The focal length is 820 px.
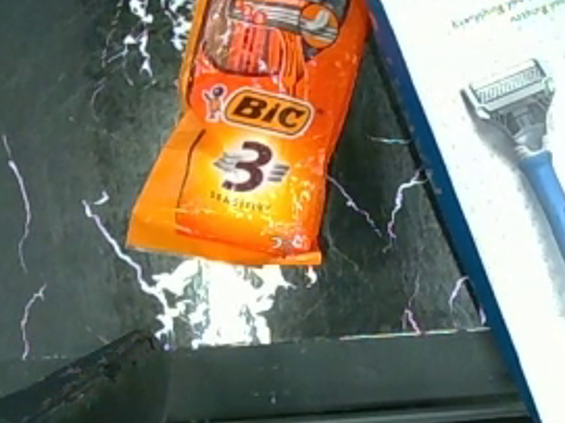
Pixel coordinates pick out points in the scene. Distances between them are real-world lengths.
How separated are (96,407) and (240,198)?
192mm

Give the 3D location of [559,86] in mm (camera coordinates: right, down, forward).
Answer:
(98, -45, 280)

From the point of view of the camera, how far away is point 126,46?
0.332 meters

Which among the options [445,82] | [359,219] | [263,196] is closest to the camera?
[445,82]

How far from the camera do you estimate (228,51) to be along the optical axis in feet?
1.002

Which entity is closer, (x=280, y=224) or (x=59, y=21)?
(x=280, y=224)

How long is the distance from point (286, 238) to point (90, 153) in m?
0.086

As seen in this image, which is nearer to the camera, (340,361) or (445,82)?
(445,82)

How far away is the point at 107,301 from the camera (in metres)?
0.345

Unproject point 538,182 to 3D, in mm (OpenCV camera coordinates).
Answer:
(92, -11, 284)

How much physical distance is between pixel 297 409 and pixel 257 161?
0.403ft

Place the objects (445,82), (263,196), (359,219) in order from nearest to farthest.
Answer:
(445,82) → (263,196) → (359,219)

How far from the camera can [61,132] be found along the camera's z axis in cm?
33.9

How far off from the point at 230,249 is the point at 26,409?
20.4 centimetres

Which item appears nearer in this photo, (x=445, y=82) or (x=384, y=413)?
(x=445, y=82)

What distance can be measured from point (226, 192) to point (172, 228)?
0.024 metres

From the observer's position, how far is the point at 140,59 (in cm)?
33.2

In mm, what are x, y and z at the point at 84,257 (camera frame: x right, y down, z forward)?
(-78, 19, 344)

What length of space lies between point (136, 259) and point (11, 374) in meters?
0.072

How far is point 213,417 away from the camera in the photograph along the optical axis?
1.203ft

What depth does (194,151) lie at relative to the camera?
1.011 feet

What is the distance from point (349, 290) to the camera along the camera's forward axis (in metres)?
0.335

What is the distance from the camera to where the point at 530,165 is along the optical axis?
0.284m
